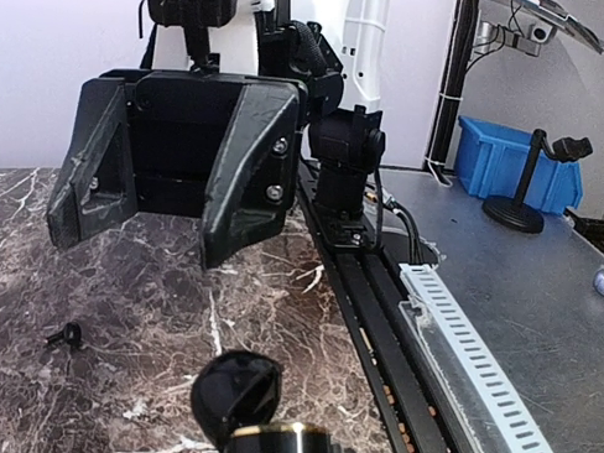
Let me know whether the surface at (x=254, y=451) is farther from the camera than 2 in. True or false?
true
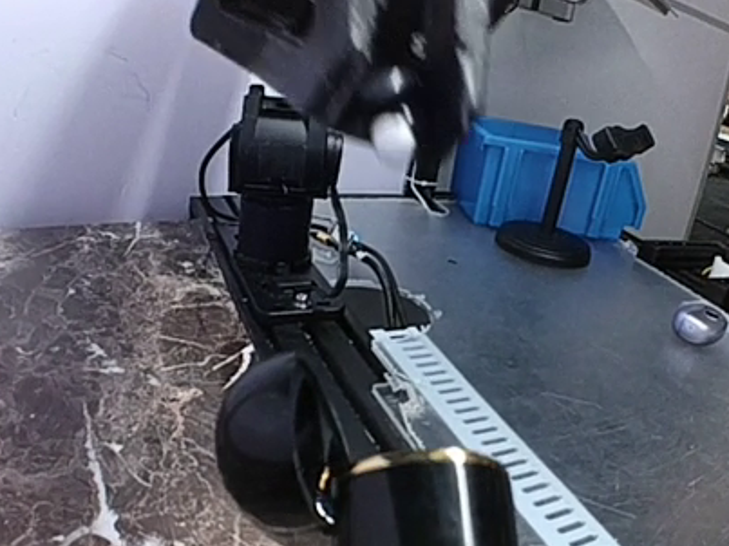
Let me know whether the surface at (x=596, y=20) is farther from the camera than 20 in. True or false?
true
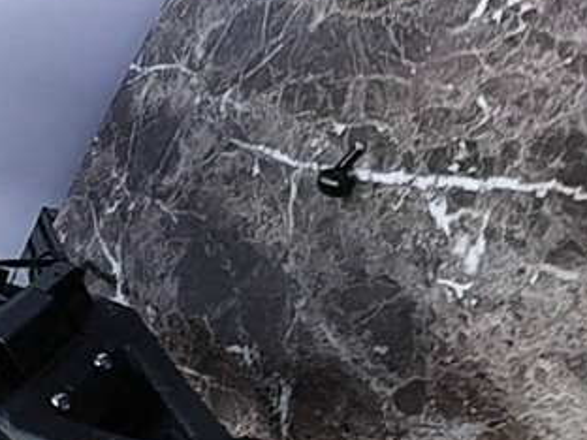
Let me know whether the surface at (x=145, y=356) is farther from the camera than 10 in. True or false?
false
